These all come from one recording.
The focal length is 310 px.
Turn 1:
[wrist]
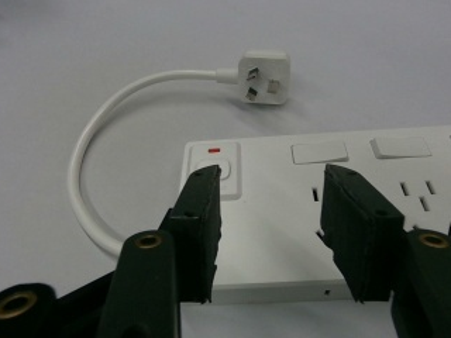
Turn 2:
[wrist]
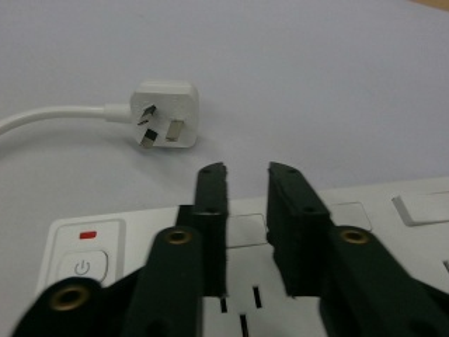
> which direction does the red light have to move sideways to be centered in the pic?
right
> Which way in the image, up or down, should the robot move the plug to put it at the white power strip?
down
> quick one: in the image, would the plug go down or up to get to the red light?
down
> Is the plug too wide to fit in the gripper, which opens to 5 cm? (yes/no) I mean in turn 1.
no
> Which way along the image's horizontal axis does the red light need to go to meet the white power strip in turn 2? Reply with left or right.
right
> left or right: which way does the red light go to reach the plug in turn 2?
right
